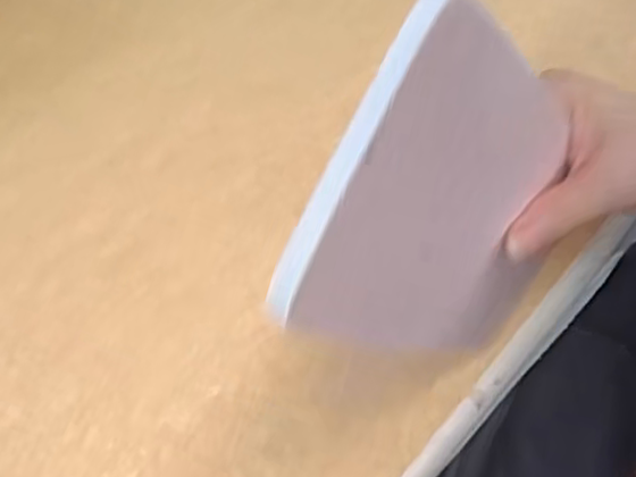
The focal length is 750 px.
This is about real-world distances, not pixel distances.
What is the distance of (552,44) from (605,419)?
0.698 feet

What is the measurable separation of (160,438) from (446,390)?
13.8 centimetres

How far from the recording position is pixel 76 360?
0.393 m

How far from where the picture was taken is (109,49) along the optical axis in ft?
1.480

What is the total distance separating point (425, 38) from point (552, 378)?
310 mm

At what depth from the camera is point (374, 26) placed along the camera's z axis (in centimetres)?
43.3

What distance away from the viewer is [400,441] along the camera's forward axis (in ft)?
1.198

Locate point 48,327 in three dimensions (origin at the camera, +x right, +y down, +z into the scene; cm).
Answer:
(-13.8, 4.4, 39.9)

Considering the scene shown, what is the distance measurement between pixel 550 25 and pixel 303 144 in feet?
0.519

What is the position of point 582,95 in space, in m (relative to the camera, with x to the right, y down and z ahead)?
(0.113, -0.061, 0.313)

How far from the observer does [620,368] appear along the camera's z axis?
1.451ft

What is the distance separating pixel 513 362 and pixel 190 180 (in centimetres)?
19.6

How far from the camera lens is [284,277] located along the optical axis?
227mm

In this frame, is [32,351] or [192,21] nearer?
[32,351]

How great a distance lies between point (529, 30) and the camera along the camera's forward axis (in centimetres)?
41.7

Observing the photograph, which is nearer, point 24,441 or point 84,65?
point 24,441

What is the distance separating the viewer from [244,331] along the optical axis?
38.7 cm

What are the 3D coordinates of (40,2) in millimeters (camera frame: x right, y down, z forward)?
(-176, -150, 464)

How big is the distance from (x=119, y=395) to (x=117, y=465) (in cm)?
3.1

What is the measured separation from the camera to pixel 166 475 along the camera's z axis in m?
0.370
